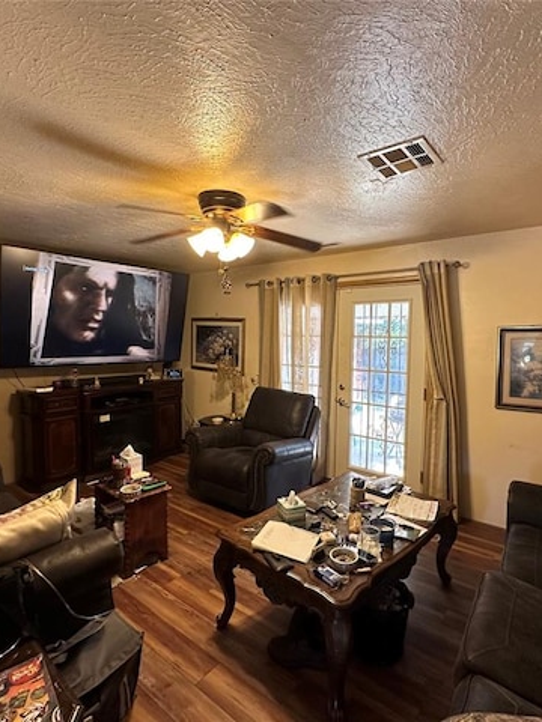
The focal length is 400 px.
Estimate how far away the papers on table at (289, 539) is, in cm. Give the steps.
Edge pixels: (258, 532), (315, 549)
Real size across the line of sight ≈ 28.0 cm
Size in the image = √((315 - 258)² + (549 - 532)²) = 59 px
Distance = focal length · real size / size in the image = 400 · 28.0 / 59 = 189.8 cm
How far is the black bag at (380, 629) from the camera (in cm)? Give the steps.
Edge pixels: (397, 581), (379, 666)
Real size across the line of sight ≈ 40.0 cm
Size in the image = √((397 - 379)² + (666 - 581)²) = 87 px
Distance = focal length · real size / size in the image = 400 · 40.0 / 87 = 183.9 cm
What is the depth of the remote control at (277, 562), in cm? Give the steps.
Edge pixels: (260, 553), (292, 568)
Real size across the line of sight ≈ 15.3 cm
Size in the image = √((292 - 260)² + (568 - 553)²) = 35 px
Distance = focal length · real size / size in the image = 400 · 15.3 / 35 = 174.9 cm
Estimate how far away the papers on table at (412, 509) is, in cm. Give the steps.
Edge pixels: (389, 502), (437, 514)
Real size across the line of sight ≈ 28.5 cm
Size in the image = √((437 - 389)² + (514 - 502)²) = 49 px
Distance = focal length · real size / size in the image = 400 · 28.5 / 49 = 232.7 cm
